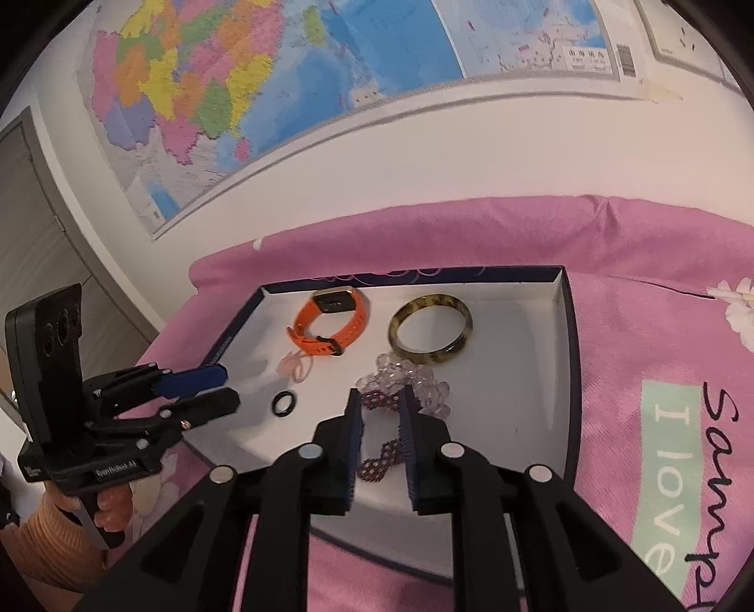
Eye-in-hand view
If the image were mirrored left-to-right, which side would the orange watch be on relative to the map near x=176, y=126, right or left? left
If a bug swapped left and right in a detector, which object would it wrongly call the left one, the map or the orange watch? the orange watch
